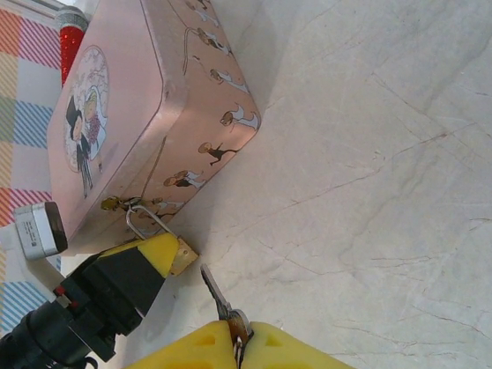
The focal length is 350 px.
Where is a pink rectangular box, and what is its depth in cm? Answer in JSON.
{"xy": [154, 110], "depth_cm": 22.2}
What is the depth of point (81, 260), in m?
0.542
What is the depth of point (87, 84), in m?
0.325
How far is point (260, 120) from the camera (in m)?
0.271
